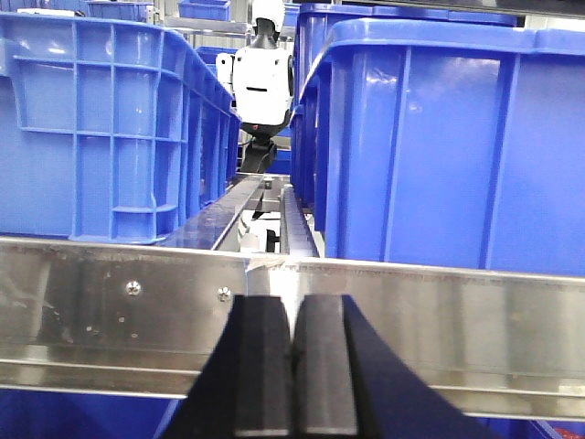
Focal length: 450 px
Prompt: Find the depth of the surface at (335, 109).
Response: ~0.296 m.

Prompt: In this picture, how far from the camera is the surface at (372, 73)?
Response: ~0.277 m.

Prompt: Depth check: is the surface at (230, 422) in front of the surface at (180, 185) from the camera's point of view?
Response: Yes.

